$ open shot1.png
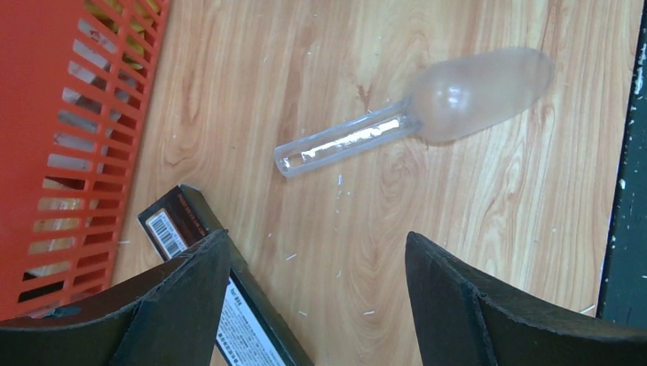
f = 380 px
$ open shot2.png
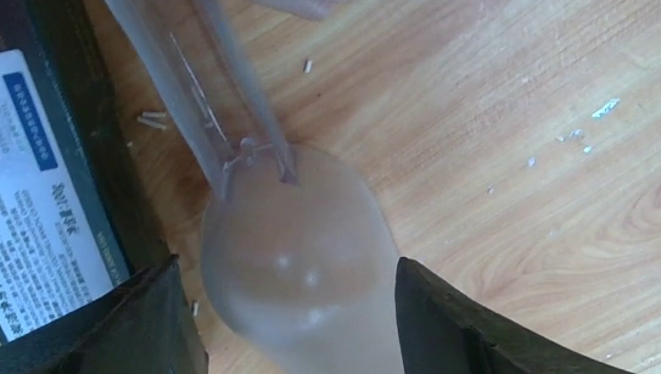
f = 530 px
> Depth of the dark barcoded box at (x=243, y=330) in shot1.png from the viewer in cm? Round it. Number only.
29
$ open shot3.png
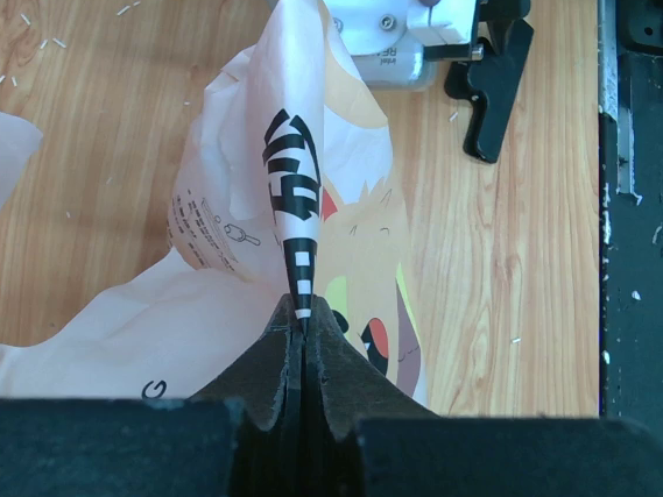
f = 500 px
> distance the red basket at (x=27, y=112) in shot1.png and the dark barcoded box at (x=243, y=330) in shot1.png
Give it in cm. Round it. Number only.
20
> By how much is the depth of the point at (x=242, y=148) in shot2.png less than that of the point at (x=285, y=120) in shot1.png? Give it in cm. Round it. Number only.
17
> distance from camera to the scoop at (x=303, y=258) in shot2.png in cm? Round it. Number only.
16
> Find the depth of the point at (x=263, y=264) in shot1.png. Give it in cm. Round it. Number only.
33
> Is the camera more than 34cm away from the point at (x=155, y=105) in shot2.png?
No.
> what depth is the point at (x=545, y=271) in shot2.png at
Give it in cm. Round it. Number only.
19
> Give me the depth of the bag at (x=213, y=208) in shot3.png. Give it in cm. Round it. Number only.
17
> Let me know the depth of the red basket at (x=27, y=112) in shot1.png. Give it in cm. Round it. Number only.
23
